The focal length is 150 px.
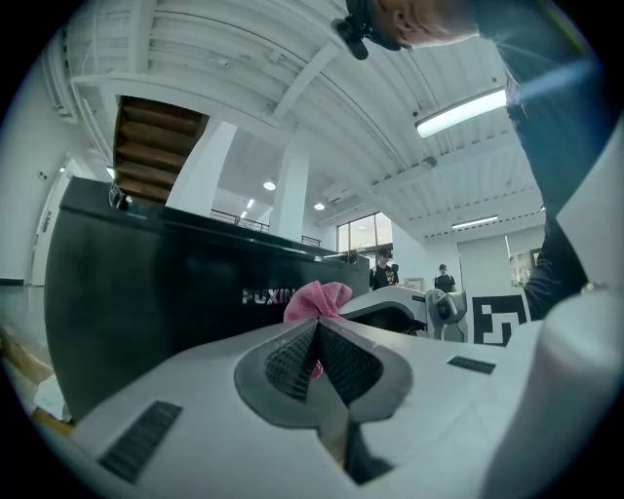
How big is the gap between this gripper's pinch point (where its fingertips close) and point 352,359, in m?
0.043

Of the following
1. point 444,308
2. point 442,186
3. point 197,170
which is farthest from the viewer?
point 442,186

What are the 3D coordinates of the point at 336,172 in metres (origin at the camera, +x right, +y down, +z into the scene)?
(0.322, -1.078, 2.031)

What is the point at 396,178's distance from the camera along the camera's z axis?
7.102ft

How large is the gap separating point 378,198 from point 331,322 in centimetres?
292.5

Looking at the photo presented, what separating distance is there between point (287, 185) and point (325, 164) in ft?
3.007

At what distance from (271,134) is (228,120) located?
1.694 ft

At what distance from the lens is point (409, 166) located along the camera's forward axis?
6.361ft

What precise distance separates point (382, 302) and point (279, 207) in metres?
1.260

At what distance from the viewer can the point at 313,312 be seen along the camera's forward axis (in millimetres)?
127

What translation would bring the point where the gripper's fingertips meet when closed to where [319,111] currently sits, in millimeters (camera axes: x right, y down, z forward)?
(42, -1609, 1241)

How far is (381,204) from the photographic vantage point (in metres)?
2.699

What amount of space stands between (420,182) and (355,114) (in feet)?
5.792

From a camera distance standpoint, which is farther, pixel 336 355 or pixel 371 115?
pixel 371 115

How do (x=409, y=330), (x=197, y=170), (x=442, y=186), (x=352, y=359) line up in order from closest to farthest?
(x=352, y=359)
(x=409, y=330)
(x=197, y=170)
(x=442, y=186)

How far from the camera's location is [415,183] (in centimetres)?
228.5

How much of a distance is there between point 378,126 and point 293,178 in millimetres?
1282

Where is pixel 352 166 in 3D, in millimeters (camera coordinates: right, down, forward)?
(589, -1259, 2118)

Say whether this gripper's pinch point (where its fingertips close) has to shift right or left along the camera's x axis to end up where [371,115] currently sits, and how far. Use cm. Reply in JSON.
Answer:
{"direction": "right", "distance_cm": 65.1}

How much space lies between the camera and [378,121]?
1.365 metres

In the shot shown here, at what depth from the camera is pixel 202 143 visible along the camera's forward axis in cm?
103.3

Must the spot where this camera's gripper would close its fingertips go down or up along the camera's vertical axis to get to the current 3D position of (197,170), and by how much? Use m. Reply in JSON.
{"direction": "up", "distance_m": 0.782}

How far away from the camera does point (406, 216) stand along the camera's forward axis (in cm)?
346.1

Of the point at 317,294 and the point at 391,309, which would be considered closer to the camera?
the point at 317,294

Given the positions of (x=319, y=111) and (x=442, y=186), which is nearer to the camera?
(x=319, y=111)

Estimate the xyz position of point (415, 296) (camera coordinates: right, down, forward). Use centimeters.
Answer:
(11.4, 5.8, 14.3)

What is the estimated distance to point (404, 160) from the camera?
73.13 inches
